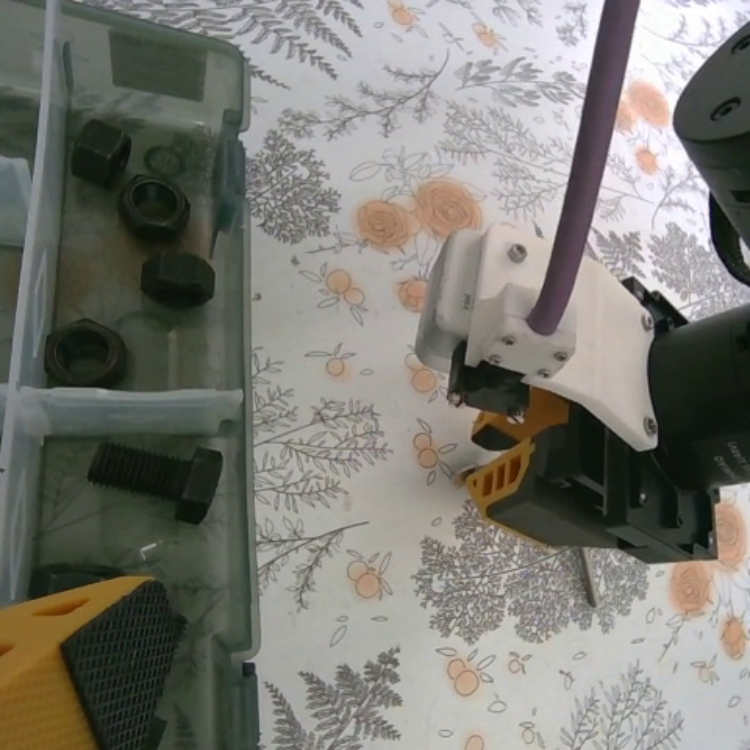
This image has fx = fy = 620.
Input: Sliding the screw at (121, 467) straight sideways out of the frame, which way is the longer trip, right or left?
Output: Right
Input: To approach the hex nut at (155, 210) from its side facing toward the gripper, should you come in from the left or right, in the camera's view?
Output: Right
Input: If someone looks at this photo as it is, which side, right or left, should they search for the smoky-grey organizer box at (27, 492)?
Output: Left
